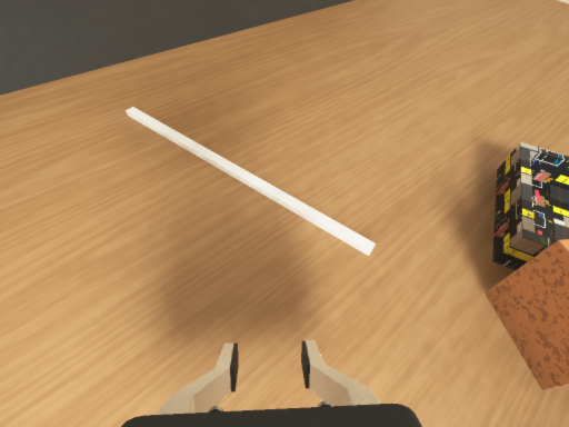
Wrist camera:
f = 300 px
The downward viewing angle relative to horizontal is 52°.
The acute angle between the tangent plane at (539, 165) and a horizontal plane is 90°.
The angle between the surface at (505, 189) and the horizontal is 90°.
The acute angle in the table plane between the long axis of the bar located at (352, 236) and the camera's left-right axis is 35°.
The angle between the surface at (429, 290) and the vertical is 90°.
